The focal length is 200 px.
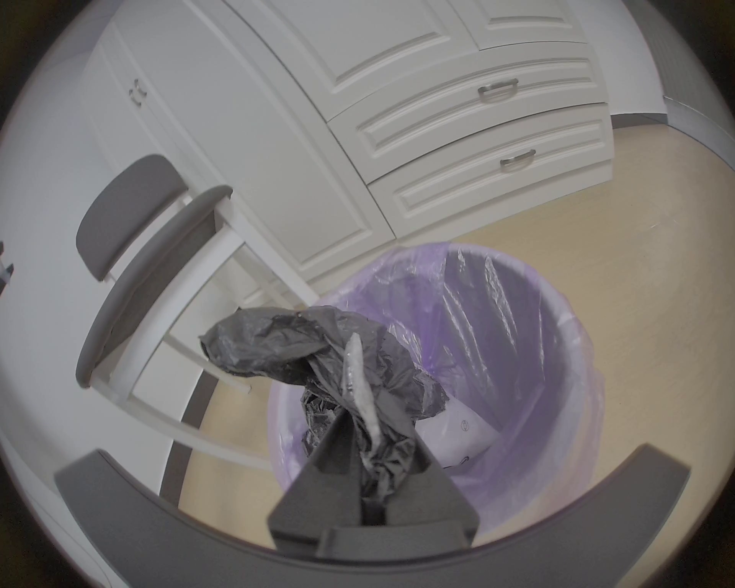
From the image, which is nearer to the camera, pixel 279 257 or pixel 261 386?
pixel 279 257

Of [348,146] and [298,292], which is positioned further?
[348,146]

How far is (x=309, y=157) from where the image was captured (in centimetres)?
43.1

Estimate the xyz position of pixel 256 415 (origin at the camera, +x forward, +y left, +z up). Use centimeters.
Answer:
(50.6, 34.2, -37.2)

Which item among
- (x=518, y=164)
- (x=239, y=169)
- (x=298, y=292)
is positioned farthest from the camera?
(x=239, y=169)

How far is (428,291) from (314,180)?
1.497ft

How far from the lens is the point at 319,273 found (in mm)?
702

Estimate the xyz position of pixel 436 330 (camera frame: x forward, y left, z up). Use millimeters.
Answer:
(201, -73, -38)

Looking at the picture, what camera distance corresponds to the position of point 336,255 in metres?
0.640

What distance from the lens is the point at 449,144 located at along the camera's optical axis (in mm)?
385

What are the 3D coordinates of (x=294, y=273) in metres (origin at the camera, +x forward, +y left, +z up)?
(0.328, 0.125, 0.035)

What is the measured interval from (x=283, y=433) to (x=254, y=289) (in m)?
0.790

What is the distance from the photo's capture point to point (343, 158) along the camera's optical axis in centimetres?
43.1

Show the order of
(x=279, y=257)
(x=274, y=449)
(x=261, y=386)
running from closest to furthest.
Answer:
(x=274, y=449) < (x=279, y=257) < (x=261, y=386)

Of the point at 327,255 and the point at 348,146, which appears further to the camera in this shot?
the point at 327,255

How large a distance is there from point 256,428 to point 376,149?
32.08 inches

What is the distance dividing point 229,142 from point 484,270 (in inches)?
25.98

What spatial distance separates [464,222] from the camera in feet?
1.746

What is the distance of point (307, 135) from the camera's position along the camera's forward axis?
0.392 metres

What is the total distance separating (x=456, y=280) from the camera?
16.9 centimetres

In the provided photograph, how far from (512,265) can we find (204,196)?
0.354 m

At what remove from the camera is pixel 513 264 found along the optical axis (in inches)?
4.87

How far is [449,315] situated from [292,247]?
0.582m
